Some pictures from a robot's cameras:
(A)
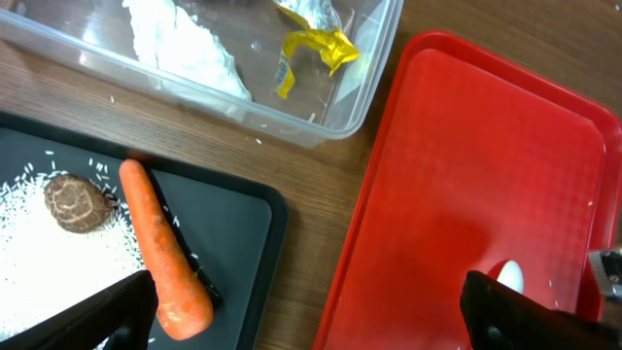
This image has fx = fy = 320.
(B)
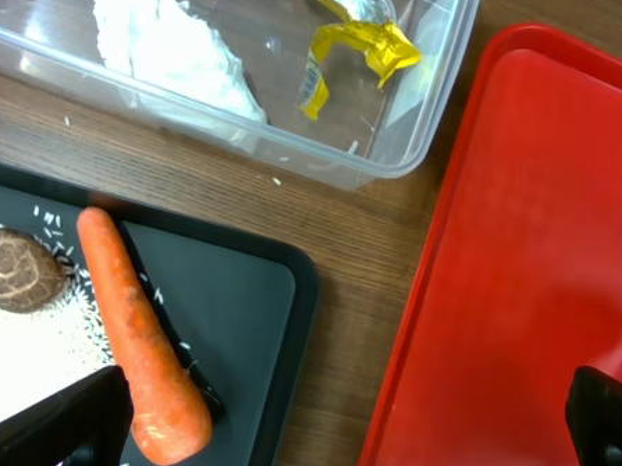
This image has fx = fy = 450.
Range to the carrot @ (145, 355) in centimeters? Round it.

25 cm

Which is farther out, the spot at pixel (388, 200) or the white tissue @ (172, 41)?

the spot at pixel (388, 200)

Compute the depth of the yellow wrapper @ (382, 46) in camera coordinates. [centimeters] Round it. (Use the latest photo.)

28 cm

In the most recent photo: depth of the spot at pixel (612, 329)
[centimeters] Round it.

31 cm

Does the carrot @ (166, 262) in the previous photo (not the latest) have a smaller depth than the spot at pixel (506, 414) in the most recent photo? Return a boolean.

true

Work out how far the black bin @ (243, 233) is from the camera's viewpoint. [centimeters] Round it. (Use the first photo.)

28 cm

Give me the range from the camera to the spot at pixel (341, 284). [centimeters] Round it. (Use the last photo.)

30 cm

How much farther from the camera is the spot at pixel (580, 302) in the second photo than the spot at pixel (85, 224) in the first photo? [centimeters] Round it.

8 cm

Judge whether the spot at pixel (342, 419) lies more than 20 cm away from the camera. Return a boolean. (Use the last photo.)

true

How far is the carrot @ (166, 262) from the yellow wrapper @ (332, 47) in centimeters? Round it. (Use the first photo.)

23 cm

